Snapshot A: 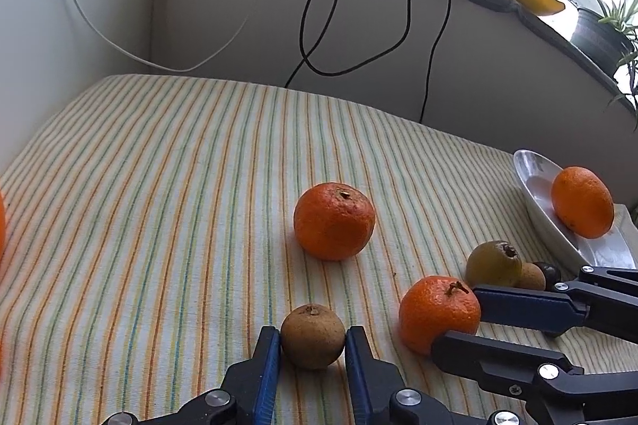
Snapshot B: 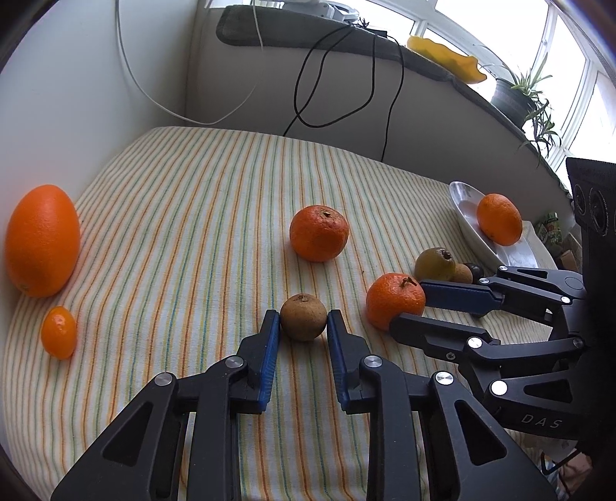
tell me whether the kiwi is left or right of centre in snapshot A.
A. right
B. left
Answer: A. right
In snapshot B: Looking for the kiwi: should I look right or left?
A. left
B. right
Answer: B. right
